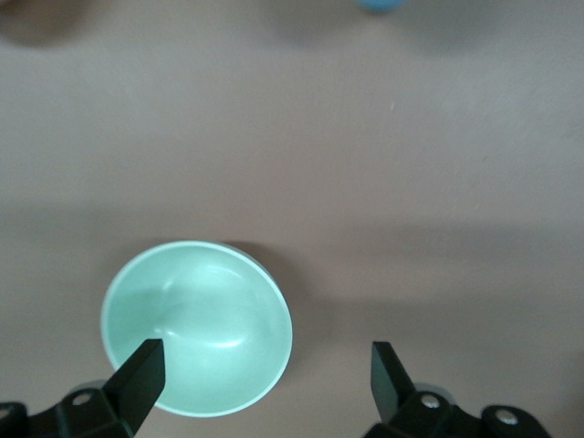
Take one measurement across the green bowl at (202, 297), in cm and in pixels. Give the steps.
Actual span ≈ 13.6 cm
Edges: (127, 262), (270, 389)
Span in the image = √((270 − 127)² + (389 − 262)²) = 191 px
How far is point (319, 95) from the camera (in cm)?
26.7
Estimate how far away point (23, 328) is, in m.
0.31
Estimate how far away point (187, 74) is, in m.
0.27
